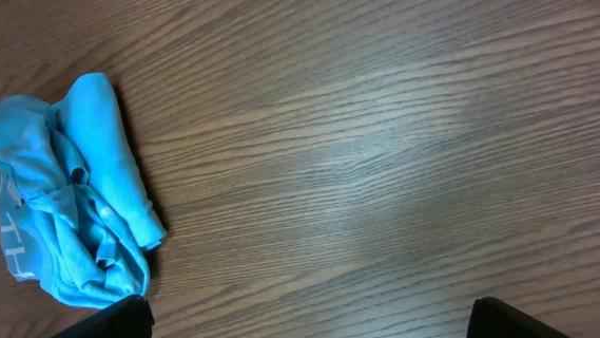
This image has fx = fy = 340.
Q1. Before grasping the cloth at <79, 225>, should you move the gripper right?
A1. No.

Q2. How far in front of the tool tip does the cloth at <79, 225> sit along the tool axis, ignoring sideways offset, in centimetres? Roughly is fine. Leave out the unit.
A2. 20

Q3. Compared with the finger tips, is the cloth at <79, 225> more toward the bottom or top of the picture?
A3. Top.

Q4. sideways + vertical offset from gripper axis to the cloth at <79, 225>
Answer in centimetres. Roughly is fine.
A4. 21 to the left, 9 down

